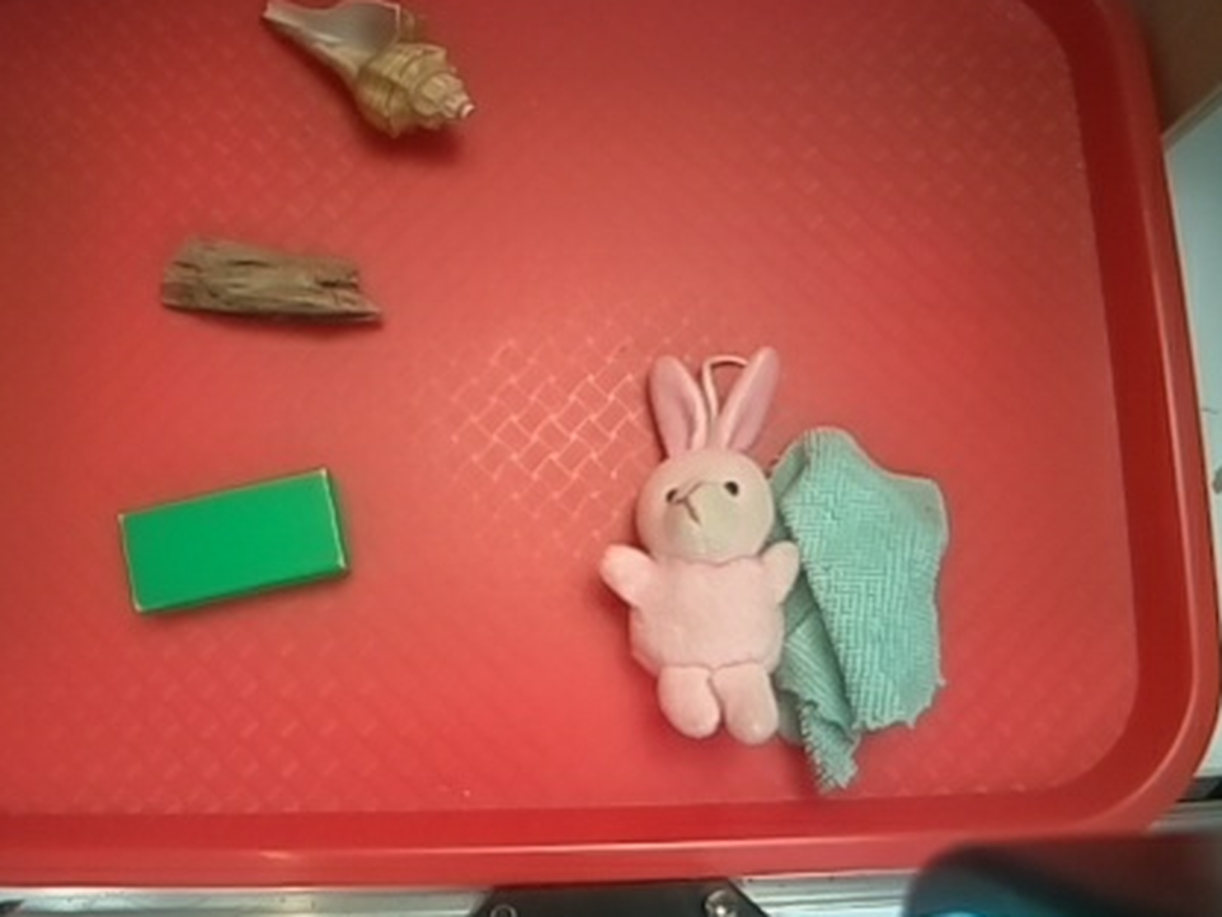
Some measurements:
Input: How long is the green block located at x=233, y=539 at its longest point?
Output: It's 6.1 cm long.
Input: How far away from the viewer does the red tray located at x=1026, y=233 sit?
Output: About 29.5 cm from the camera.
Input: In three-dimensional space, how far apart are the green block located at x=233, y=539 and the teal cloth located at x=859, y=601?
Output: I'd say 17.1 cm.
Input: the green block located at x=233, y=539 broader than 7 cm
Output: No
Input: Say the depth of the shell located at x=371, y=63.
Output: The shell located at x=371, y=63 sits about 27.1 cm away.
